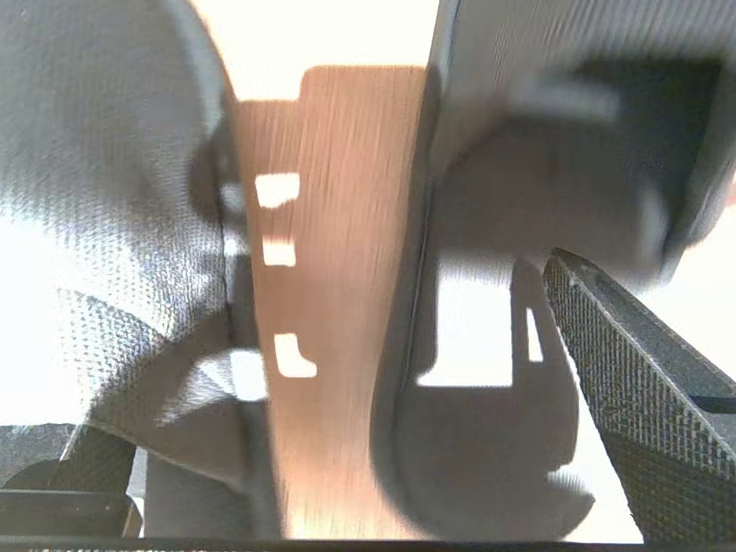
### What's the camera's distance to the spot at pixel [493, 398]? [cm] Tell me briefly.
It's roughly 15.2 centimeters from the lens.

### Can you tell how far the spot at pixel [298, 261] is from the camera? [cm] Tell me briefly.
I'd say 14.1 centimeters.

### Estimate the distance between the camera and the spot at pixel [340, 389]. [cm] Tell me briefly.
Looks like 15.2 centimeters.

